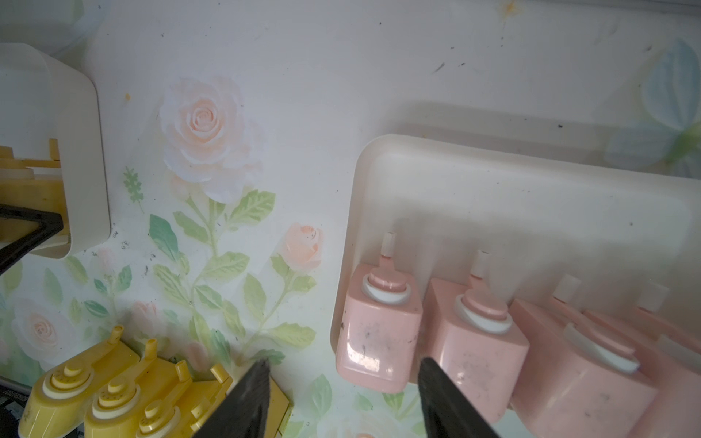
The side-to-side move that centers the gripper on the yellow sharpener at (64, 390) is 11.0 inches left.
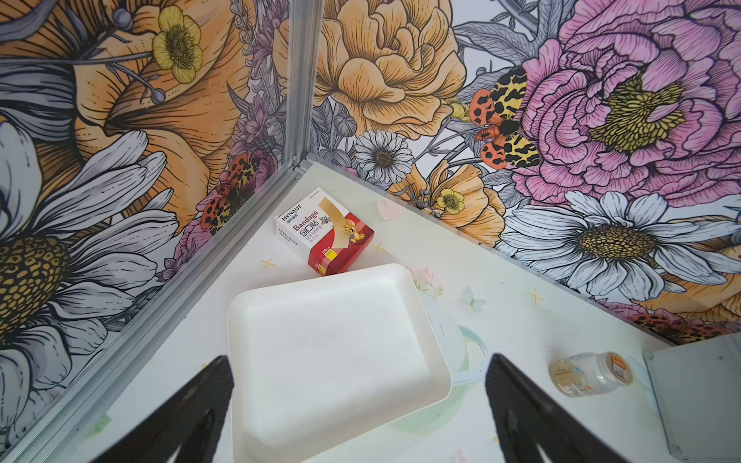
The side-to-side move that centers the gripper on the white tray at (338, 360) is 1.3 inches left.
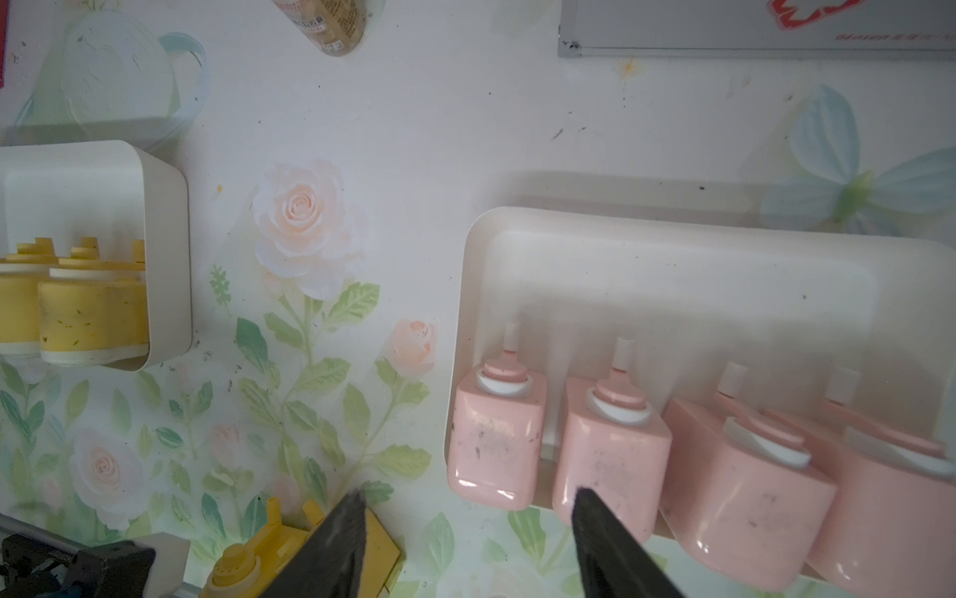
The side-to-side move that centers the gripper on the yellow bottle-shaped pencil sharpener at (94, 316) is 11.6 inches left.
